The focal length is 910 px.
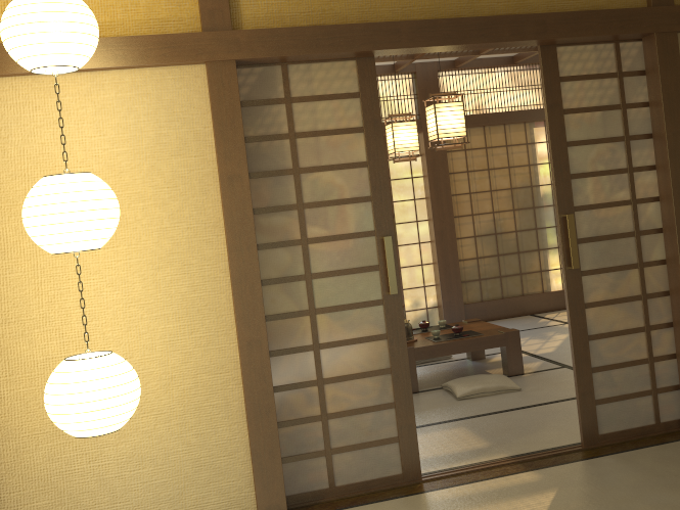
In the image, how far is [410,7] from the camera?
458 centimetres

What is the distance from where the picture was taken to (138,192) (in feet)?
14.3

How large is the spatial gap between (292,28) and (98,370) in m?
1.89

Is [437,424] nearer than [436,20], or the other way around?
[436,20]

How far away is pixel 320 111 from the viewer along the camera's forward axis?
4636 millimetres

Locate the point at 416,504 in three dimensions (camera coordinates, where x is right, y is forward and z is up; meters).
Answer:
(0.37, 4.40, -1.20)

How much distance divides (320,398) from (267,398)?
34cm

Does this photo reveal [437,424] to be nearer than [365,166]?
No

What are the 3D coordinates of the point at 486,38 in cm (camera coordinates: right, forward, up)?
(75, 459, 112)

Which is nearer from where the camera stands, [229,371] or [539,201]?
[229,371]

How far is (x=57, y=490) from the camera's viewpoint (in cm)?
432

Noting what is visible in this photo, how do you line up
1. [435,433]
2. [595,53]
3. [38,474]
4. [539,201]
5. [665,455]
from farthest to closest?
[539,201] > [435,433] > [595,53] > [665,455] > [38,474]

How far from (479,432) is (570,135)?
190 centimetres

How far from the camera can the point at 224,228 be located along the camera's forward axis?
14.5ft

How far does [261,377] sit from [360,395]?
58 cm

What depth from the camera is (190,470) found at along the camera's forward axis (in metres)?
4.43

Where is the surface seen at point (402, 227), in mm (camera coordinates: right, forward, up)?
(709, 10252, 314)

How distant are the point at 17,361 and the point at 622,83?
3437mm

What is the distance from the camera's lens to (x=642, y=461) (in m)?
4.57

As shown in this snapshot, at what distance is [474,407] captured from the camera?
6212 mm

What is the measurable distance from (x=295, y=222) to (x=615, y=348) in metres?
1.93

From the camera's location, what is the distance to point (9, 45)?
350cm

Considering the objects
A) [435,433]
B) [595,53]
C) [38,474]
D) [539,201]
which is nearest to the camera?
[38,474]
